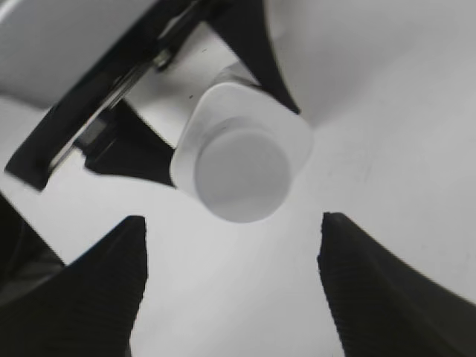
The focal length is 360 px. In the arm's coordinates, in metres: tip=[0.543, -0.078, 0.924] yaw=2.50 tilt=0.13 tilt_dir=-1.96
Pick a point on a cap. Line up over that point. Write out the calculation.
Cap: at (242, 175)
Going straight down, the gripper lands at: (237, 209)
Error right in the picture ≈ 0.003 m
Error up in the picture ≈ 0.013 m
Picture right, in the arm's axes = (cos(yaw), sin(yaw)) = (cos(2.50), sin(2.50)) = (-0.801, 0.598)
Picture up, in the arm's axes = (-sin(yaw), cos(yaw)) = (-0.598, -0.801)
Move = error right · picture right + error up · picture up = 0.003 · (-0.801, 0.598) + 0.013 · (-0.598, -0.801) = (-0.010, -0.009) m
Goal = tip + move = (0.543, -0.078) + (-0.010, -0.009) = (0.533, -0.087) m
Distance to move = √((-0.010)² + (-0.009)²) = 0.013 m
Lined up before the move (within 0.02 m)? 0.013 < 0.02, so yes
